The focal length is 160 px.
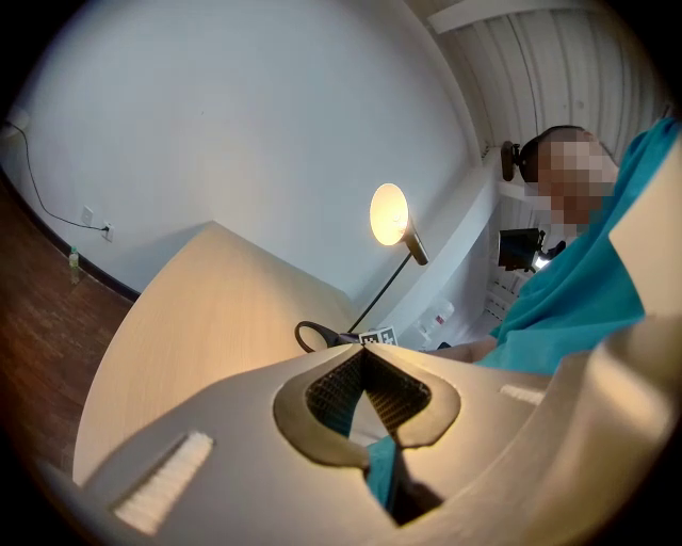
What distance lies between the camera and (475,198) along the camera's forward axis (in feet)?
3.828

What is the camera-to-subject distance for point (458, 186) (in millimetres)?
1254
